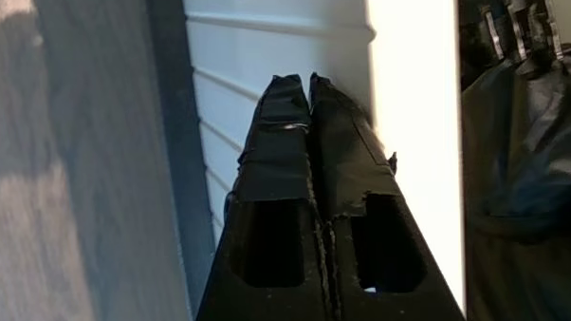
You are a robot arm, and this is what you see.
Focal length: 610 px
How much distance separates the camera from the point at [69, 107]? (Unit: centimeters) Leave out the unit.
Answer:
48.8
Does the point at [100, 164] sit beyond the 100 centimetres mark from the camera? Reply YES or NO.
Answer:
NO.
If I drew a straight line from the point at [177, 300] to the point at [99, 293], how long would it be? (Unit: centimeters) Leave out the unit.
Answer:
7.3
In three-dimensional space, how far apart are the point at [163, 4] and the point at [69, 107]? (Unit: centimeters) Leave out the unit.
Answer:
11.5
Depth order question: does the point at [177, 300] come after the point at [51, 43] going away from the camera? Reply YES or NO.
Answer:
YES.
